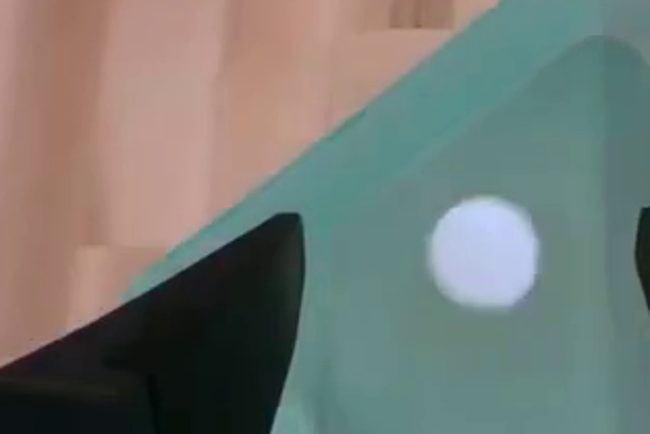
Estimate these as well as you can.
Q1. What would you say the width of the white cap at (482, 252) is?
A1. 38 mm.

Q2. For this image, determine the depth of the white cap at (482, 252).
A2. 231 mm.

